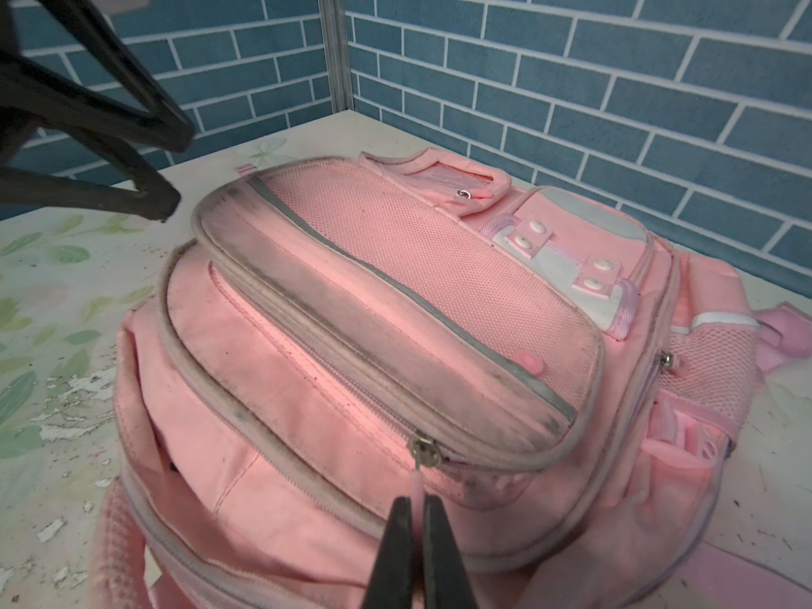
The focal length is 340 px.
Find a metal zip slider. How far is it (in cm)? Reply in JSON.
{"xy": [423, 447], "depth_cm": 12.8}
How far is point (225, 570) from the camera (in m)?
0.124
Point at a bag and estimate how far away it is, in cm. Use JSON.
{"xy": [390, 309], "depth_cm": 16.7}
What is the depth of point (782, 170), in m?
0.337
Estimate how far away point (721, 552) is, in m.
0.200
